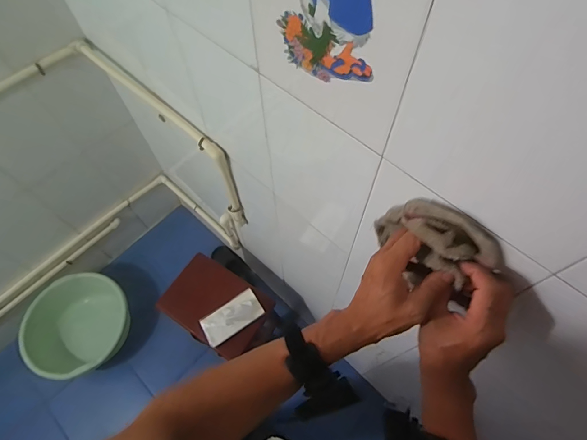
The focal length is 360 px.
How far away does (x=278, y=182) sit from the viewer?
113.5cm

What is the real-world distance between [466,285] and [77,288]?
4.933ft

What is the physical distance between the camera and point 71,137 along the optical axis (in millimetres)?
1122

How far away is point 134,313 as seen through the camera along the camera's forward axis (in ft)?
5.889

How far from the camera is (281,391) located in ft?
1.257

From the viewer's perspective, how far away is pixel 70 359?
1433mm

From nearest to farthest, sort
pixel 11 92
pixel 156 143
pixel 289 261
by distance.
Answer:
pixel 11 92, pixel 289 261, pixel 156 143

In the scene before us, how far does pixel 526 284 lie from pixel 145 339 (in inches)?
57.96

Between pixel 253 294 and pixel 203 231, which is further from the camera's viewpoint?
pixel 203 231

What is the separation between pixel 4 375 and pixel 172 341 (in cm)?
63.4

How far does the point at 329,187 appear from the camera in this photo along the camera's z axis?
1163 millimetres

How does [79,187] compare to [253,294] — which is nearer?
[253,294]

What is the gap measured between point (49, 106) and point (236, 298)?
761 mm

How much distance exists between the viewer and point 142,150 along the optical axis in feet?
4.407

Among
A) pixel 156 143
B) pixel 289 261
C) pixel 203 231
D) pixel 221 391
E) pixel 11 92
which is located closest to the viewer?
pixel 221 391

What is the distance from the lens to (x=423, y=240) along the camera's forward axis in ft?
1.218

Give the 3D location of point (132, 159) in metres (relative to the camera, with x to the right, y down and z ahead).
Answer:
(-0.605, -0.228, 1.339)

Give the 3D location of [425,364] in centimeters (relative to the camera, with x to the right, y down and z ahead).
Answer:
(14.6, 16.0, 39.5)

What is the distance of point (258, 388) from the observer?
37.5 cm

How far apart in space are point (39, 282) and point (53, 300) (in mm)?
94

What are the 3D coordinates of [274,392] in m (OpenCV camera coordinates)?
(-0.020, 0.184, 0.380)

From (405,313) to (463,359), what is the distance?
7.5 cm

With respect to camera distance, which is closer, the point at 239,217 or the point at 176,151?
the point at 239,217
